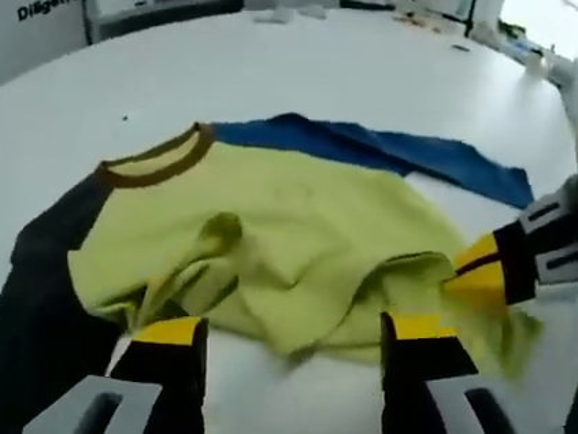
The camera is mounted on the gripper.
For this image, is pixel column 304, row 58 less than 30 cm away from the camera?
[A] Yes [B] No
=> B
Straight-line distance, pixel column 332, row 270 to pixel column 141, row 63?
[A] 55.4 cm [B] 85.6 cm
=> A
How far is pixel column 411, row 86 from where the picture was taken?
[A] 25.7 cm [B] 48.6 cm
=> B
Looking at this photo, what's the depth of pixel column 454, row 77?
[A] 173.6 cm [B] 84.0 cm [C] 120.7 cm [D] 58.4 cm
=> D
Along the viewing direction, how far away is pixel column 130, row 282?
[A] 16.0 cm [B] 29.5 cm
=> A
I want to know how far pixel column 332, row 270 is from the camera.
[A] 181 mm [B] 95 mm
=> A
